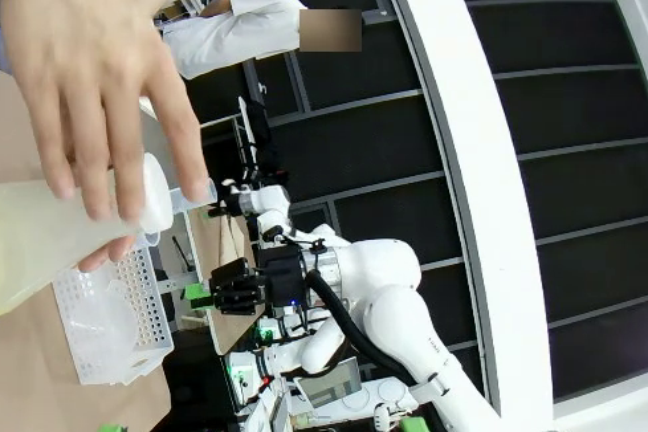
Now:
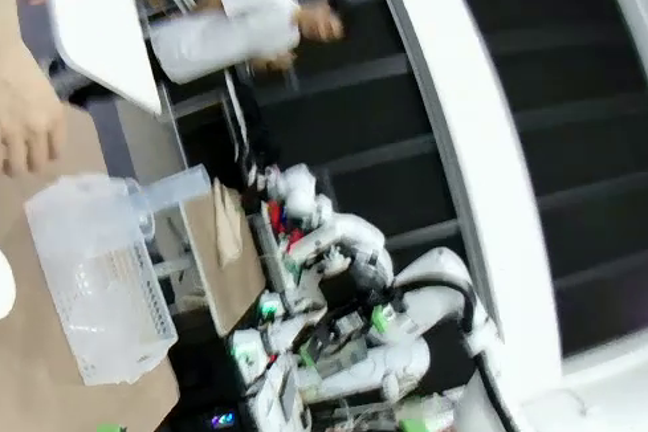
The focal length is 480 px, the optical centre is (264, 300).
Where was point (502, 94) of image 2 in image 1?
[512, 133]
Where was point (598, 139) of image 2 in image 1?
[604, 182]
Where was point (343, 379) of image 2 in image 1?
[336, 409]
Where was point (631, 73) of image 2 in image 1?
[641, 117]
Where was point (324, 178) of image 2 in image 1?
[330, 209]
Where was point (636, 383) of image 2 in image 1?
[629, 427]
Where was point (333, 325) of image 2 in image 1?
moved
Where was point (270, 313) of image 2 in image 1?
[268, 337]
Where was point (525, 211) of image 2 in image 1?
[528, 250]
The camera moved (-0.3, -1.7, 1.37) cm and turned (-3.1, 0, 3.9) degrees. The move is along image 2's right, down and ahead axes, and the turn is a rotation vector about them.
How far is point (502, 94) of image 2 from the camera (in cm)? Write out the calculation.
Match in image 1: (512, 133)
Lens distortion: too large to triangulate
Estimated depth ≈ 380.3 cm
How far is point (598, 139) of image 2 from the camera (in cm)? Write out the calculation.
Match in image 1: (604, 182)
Lens distortion: too large to triangulate
Estimated depth ≈ 368.8 cm
